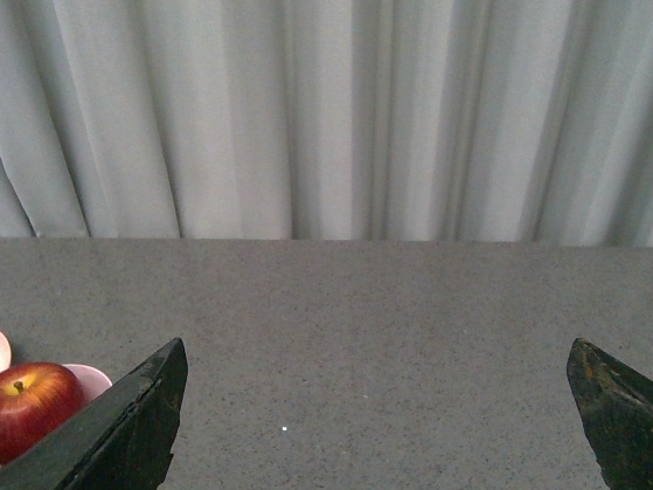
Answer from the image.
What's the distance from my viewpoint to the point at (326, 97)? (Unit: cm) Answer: 62.3 cm
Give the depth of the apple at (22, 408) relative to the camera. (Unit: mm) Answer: 347 mm
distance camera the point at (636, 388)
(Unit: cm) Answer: 8.0 cm
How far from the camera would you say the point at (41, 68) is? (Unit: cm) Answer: 61.9 cm
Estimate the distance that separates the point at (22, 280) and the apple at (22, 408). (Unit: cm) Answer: 35.7 cm
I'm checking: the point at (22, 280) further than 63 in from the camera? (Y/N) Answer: N
